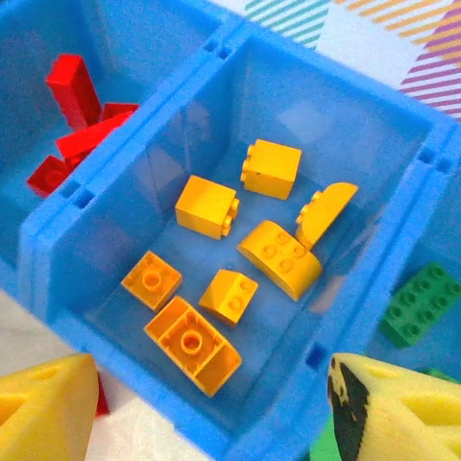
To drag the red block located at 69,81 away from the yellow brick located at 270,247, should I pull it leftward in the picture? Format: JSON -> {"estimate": "yes"}
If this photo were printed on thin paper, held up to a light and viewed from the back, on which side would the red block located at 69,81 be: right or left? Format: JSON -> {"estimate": "right"}
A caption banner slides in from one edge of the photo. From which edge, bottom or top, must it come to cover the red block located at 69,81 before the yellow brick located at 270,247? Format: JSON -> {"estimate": "top"}
